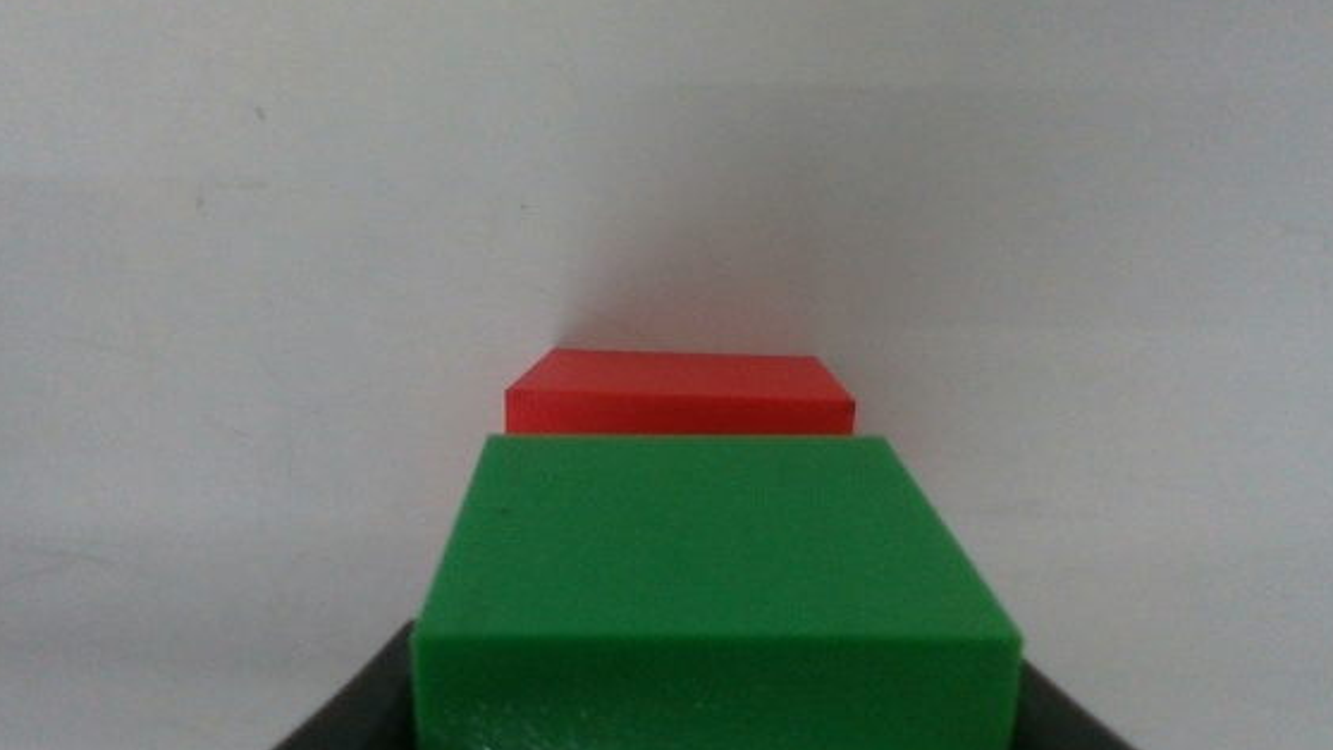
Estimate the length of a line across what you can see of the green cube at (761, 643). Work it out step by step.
Real size ≈ 5.5 cm
Edges: (414, 643), (1018, 643)
Apparent size = 1018 - 414 = 604 px
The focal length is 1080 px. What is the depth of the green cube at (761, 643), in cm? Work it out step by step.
Distance = focal length * real size / apparent size = 1080 * 5.5 / 604 = 9.8 cm
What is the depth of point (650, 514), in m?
0.121
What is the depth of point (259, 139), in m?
0.193
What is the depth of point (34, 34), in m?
0.191
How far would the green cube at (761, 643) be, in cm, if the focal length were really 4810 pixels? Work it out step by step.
Distance = focal length * real size / apparent size = 4810 * 5.5 / 604 = 43.8 cm
